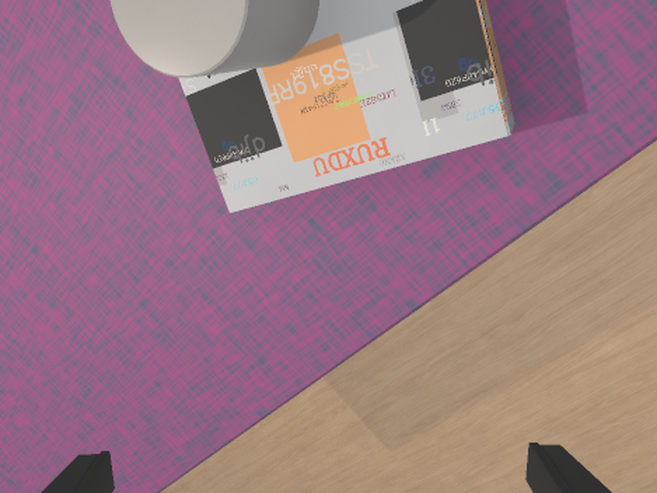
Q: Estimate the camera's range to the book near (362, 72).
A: 9.2 inches
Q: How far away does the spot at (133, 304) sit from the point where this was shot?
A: 14.3 inches
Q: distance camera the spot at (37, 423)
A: 17.4 inches
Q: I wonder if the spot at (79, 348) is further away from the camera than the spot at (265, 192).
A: Yes
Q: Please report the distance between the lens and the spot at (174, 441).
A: 15.6 inches
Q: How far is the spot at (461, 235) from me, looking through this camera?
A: 10.9 inches
